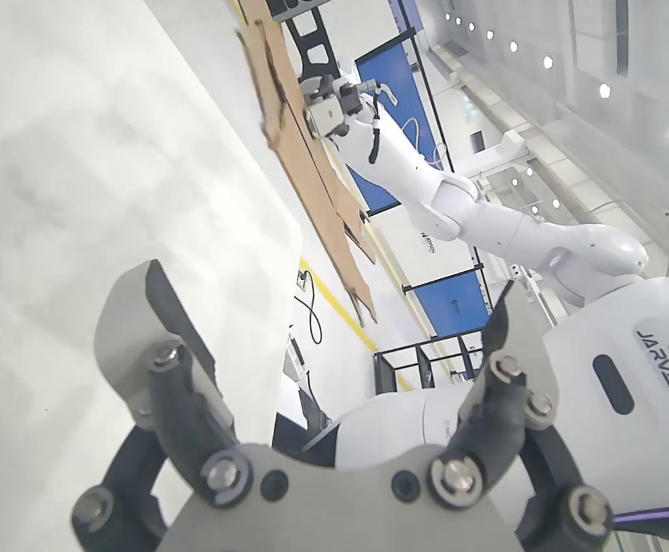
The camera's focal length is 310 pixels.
**What's the camera depth reading for the spot at (572, 42)?**
3.87 m

**Check the photo: how much farther is the spot at (322, 328) than the spot at (630, 244)?**
1.59 m

**Which sits closer to the camera, the spot at (480, 69) or the spot at (60, 19), in this frame?**
the spot at (60, 19)

